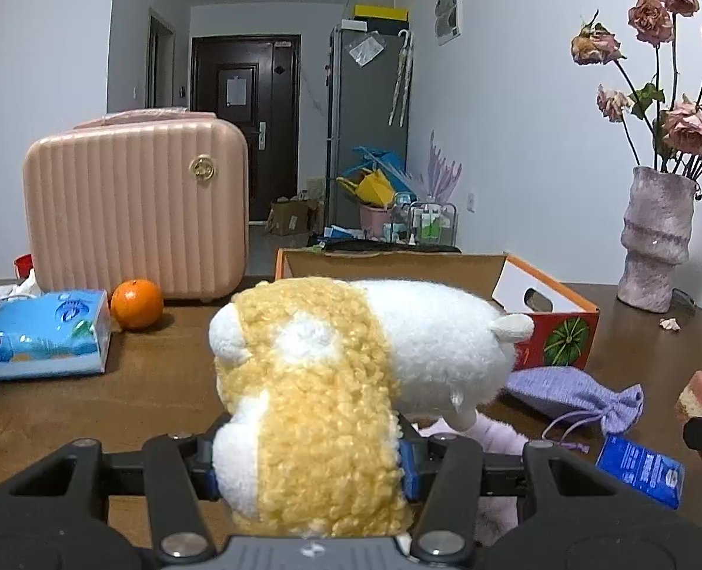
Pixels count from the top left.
Roughly how much farther back than the spot at pixel <296, 292> is the spot at pixel <498, 272>? A rough figure will do.
=> Just about 473 millimeters.
Given 3000 millimeters, is the spot at pixel <555, 30> nearer the camera than that? (yes/no)
=> Yes
How far off is the spot at pixel <474, 241> from whoever took this picture? A rough figure will do.
=> About 1948 millimeters.
Is it the spot at pixel <82, 221> or the spot at pixel <368, 405> that's farther from the camera?
=> It would be the spot at pixel <82, 221>.
Compute the depth of the spot at pixel <656, 494> in camera coordinates. A rough figure will do.
=> Somewhere near 216 millimeters.
